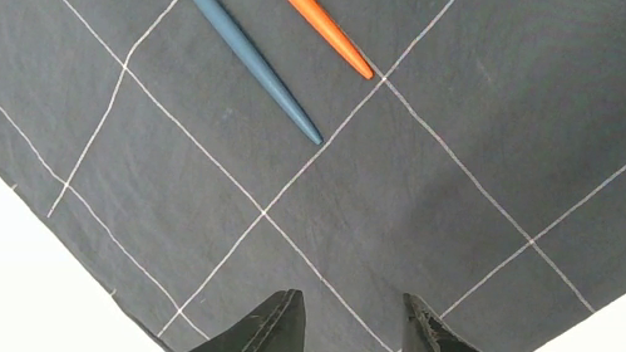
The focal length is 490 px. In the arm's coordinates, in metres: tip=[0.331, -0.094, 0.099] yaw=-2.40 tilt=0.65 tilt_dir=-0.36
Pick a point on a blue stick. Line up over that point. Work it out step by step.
Blue stick: at (241, 42)
Where the gripper would land: (416, 227)
Offset right in the picture ≈ -0.083 m
Offset up in the picture ≈ 0.080 m
Picture right, in the arm's axes = (cos(yaw), sin(yaw)) = (cos(-2.40), sin(-2.40)) = (-0.737, -0.675)
Picture up, in the arm's axes = (-sin(yaw), cos(yaw)) = (0.675, -0.737)
Move = offset right × picture right + offset up × picture up = -0.083 × (-0.737, -0.675) + 0.080 × (0.675, -0.737) = (0.115, -0.003) m
New position = tip + move = (0.331, -0.094) + (0.115, -0.003) = (0.446, -0.097) m
Length of the move = √(0.115² + (-0.003)²) = 0.115 m
Lined up before the move (within 0.02 m)? 0.115 ≥ 0.02, so no
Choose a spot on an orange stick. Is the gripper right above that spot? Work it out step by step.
Orange stick: at (311, 15)
Where the gripper would land: (416, 227)
Offset right in the picture ≈ -0.048 m
Offset up in the picture ≈ 0.089 m
Picture right, in the arm's axes = (cos(yaw), sin(yaw)) = (cos(-2.40), sin(-2.40)) = (-0.737, -0.675)
Picture up, in the arm's axes = (-sin(yaw), cos(yaw)) = (0.675, -0.737)
Move = offset right × picture right + offset up × picture up = -0.048 × (-0.737, -0.675) + 0.089 × (0.675, -0.737) = (0.095, -0.033) m
New position = tip + move = (0.331, -0.094) + (0.095, -0.033) = (0.426, -0.127) m
Length of the move = √(0.095² + (-0.033)²) = 0.101 m
Lined up (within 0.02 m)? 0.101 ≥ 0.02, so no
